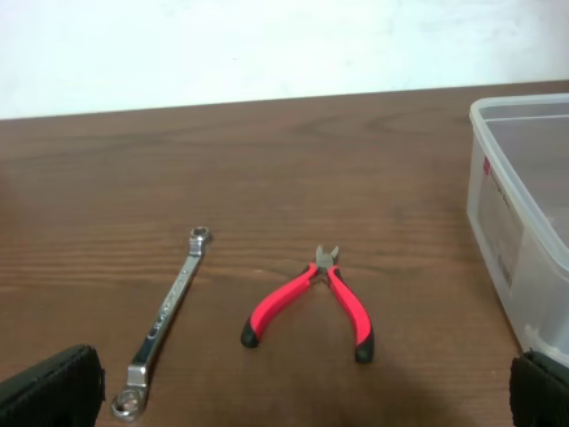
Reading the picture like a line of English text, which of the red pliers @ (350, 303) or the wrench @ (165, 319) would you reach last?
1: the wrench 2: the red pliers
2

If this image were projected onto a thin translucent screen, which side of the red pliers @ (350, 303) would the wrench @ (165, 319) seem to be on, left or right, to someone standing beside the projector?
1: left 2: right
1

